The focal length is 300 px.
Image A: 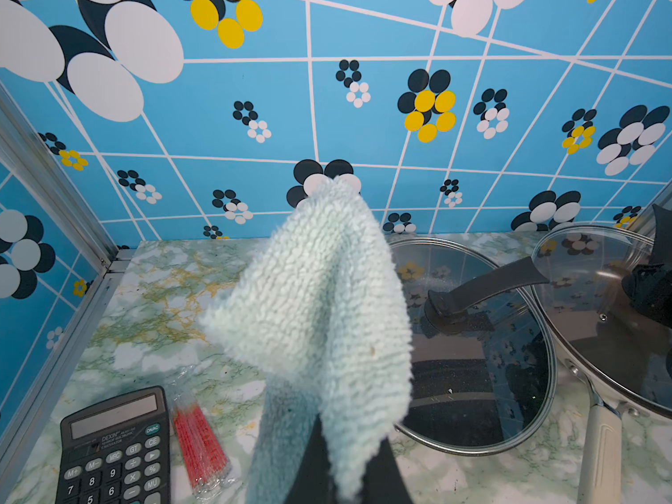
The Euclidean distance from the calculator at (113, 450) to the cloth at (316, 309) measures 46.7 centimeters.
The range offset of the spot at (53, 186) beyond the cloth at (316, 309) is 42.0 centimeters.
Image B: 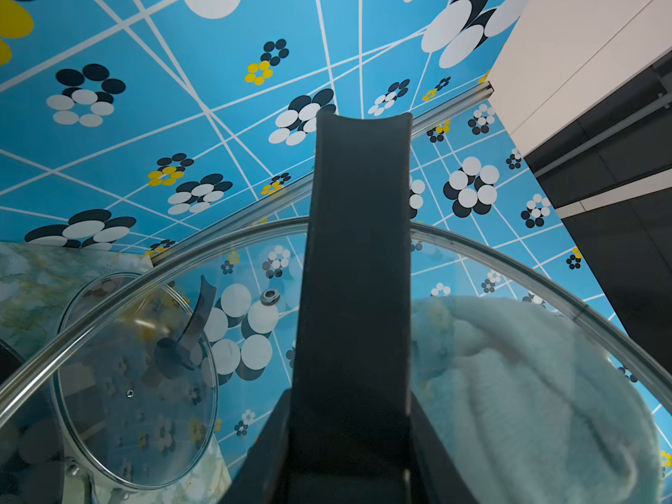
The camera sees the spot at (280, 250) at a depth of 80.1 centimeters.
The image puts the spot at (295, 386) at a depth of 8.4 centimeters.
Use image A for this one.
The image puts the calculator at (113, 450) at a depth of 39.5 centimeters.
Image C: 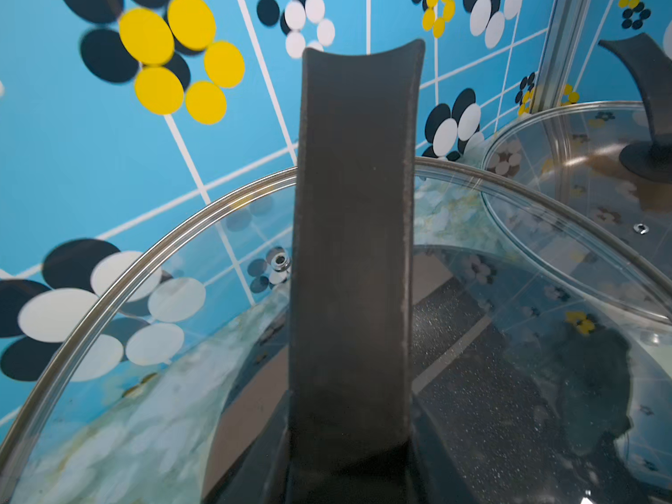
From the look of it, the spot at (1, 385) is 29.0 centimeters from the camera.
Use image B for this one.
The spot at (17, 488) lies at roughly 30.1 centimeters from the camera.
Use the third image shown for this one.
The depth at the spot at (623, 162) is 29.0 centimeters.
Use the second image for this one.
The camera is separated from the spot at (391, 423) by 8.1 centimeters.
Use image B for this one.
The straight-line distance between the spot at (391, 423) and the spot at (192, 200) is 63.4 centimeters.
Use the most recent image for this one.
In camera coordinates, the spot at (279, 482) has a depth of 7.0 centimeters.
